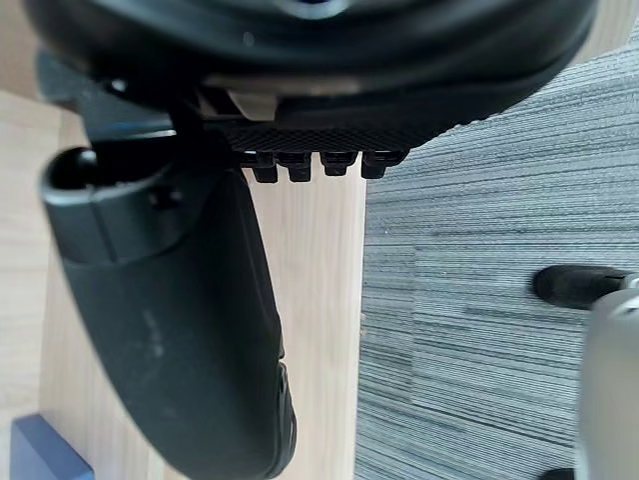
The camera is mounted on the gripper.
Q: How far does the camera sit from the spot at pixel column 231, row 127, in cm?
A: 6.2 cm
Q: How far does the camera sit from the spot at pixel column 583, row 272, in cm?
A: 46.2 cm
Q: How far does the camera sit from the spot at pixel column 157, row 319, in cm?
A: 4.8 cm
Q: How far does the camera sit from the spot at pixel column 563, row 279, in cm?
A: 47.3 cm
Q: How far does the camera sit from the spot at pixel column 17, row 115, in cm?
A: 45.4 cm
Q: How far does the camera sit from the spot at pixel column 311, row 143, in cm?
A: 7.6 cm
